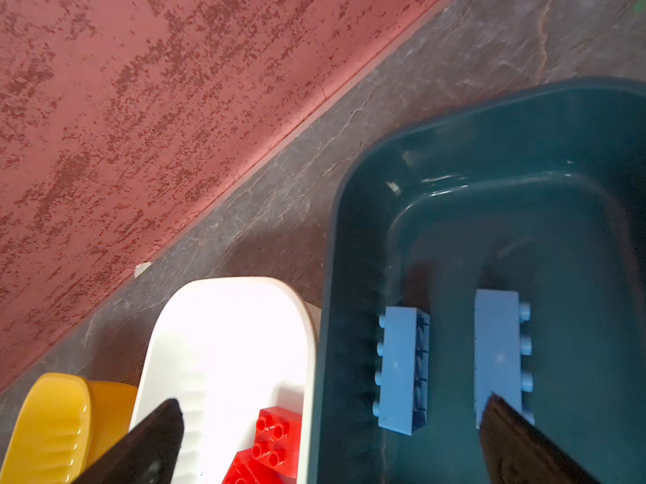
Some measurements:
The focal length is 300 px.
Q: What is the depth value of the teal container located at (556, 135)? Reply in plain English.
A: About 16.1 centimeters.
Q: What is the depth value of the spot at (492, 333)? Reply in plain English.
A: About 15.3 centimeters.
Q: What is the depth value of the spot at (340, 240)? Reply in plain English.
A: About 18.6 centimeters.
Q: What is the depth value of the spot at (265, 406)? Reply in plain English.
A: About 24.9 centimeters.
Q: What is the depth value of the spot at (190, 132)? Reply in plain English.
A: About 32.5 centimeters.
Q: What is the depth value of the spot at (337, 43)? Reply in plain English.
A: About 30.7 centimeters.
